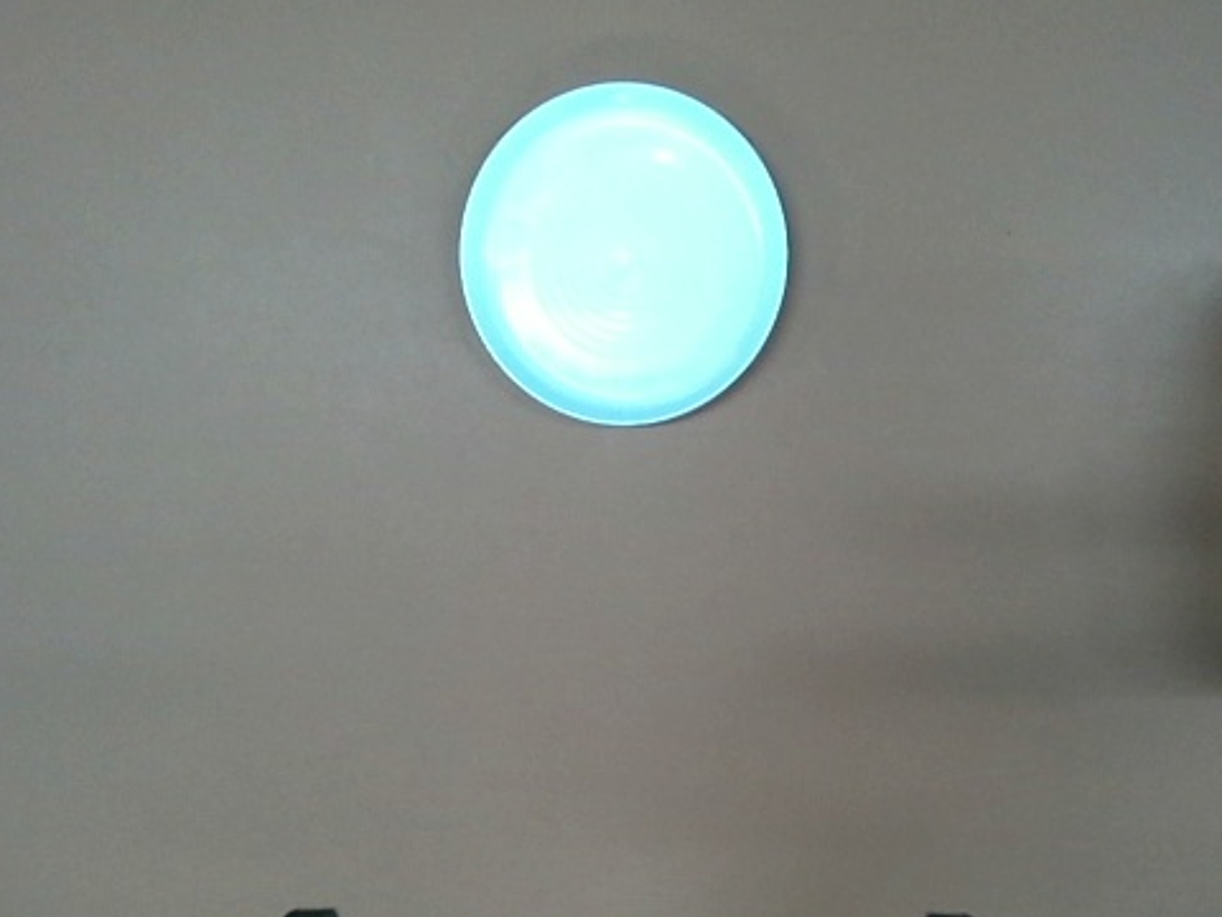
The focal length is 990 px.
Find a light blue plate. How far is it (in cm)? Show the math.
Pixel: (625, 227)
Endpoints: (625, 82), (625, 424)
Span in pixels = 424 - 82 = 342 px
Real span ≈ 18.5 cm
Distance = focal length · real span / span in pixels = 990 · 18.5 / 342 = 53.6 cm
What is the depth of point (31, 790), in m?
0.649
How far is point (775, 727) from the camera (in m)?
0.623
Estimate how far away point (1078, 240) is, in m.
0.560
